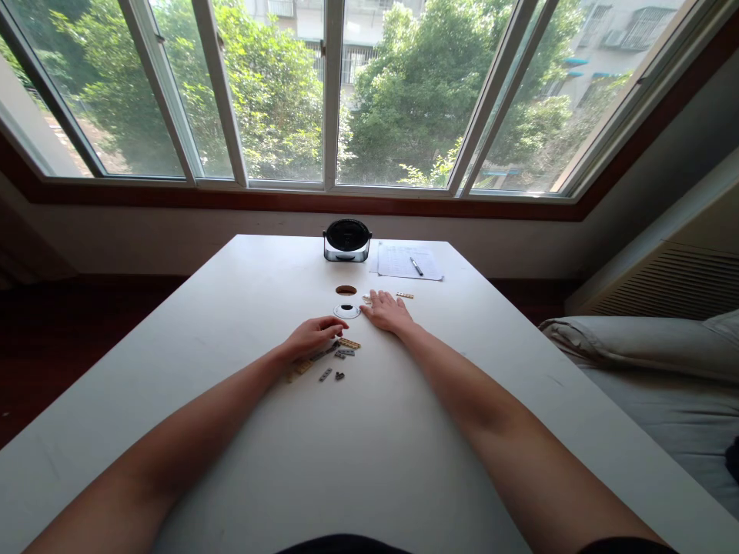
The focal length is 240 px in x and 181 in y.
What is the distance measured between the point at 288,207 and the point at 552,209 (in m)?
1.73

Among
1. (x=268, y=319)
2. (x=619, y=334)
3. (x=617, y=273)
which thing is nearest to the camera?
(x=268, y=319)

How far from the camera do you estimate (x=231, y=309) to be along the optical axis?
0.56 metres

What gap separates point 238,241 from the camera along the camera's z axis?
0.94m

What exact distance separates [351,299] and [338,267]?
0.22 m

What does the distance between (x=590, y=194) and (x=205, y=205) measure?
2.37 metres

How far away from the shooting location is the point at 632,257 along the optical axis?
1691 mm

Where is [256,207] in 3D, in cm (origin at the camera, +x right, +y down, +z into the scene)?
(-72.8, -59.3, 147.0)

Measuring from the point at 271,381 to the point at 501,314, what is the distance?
569 millimetres

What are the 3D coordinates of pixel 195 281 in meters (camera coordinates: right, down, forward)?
(-0.507, 0.018, 0.649)

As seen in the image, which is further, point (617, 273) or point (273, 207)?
point (617, 273)

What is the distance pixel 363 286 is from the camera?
705mm

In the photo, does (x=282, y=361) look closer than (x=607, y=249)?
Yes

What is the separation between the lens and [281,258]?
849 mm

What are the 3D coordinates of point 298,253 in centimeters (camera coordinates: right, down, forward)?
(-27.4, -11.8, 89.6)

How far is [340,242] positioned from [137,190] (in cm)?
136.7

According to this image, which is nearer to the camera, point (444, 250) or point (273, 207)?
point (444, 250)

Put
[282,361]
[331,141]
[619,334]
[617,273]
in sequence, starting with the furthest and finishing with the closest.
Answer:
[617,273]
[331,141]
[619,334]
[282,361]

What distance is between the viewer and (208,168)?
6237mm

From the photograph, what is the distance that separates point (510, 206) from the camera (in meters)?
1.64

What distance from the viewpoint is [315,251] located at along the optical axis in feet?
3.05

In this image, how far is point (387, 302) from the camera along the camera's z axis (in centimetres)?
61.4

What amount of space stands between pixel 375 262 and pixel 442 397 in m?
0.57
